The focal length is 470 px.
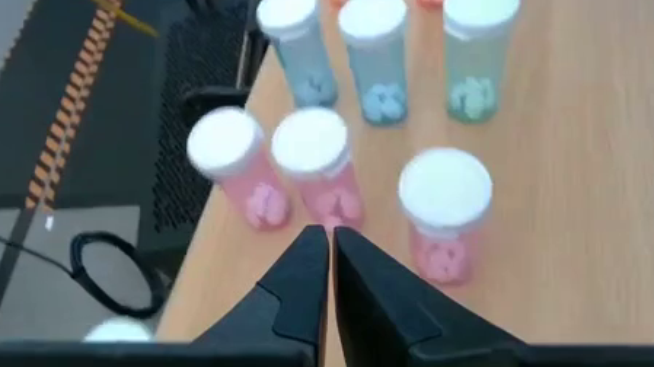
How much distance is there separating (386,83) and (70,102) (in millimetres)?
1857

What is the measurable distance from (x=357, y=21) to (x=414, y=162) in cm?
6.8

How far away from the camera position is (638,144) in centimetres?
20.4

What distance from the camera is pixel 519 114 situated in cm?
22.1

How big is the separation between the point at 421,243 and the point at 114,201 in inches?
58.40

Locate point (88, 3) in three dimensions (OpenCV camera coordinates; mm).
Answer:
(-1098, -827, 2049)

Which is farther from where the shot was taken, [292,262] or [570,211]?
[570,211]

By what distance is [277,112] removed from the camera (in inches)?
9.78

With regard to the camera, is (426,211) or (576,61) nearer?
(426,211)

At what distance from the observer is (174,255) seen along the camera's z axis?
0.74 meters

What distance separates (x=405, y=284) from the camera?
0.251ft

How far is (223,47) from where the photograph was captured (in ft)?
2.96

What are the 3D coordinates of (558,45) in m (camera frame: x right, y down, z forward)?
(0.111, -0.066, 0.235)

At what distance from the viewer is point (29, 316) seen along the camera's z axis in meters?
1.33

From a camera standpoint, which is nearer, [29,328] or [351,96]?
[351,96]

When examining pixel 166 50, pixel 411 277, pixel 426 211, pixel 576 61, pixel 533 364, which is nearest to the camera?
pixel 533 364

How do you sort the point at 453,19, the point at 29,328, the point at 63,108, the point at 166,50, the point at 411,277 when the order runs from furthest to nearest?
the point at 63,108 > the point at 29,328 > the point at 166,50 > the point at 453,19 > the point at 411,277

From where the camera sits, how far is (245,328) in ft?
0.20

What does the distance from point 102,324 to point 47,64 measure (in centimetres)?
122.1

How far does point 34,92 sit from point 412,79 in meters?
2.03

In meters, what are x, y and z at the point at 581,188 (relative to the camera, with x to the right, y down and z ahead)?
(0.102, 0.002, 0.199)

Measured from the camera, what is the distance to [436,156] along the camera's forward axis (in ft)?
0.49

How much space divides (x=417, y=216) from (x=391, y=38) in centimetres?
7.7
